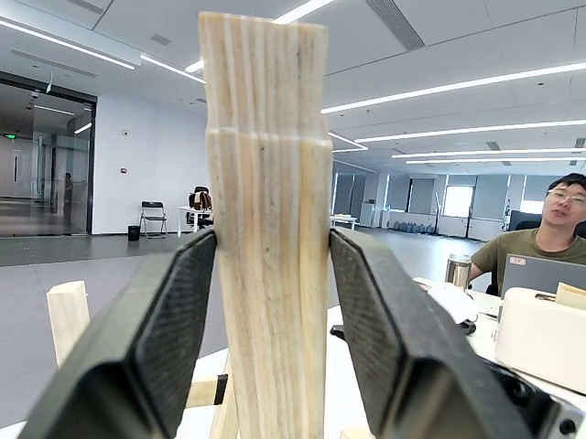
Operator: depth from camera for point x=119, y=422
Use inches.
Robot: Roughly 2 inches.
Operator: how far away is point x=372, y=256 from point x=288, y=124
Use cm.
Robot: About 5 centimetres.
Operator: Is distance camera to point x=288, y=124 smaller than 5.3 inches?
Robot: yep
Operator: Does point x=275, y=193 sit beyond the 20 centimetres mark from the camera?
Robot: nope
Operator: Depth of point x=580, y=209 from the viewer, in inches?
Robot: I'd say 36 inches.
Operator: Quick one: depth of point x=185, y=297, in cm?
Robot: 7 centimetres, roughly.
